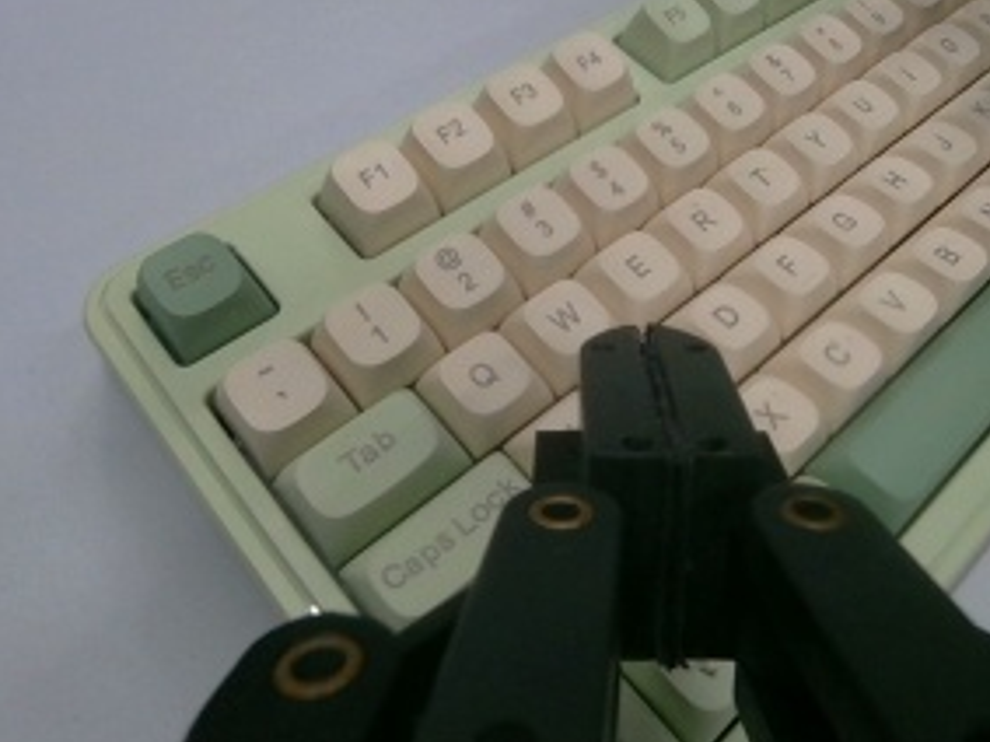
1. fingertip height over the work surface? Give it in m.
0.05m.
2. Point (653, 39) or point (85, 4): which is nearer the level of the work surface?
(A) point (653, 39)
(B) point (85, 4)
B
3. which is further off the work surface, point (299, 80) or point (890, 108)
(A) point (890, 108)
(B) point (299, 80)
A
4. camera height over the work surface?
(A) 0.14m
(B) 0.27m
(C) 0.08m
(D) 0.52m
A
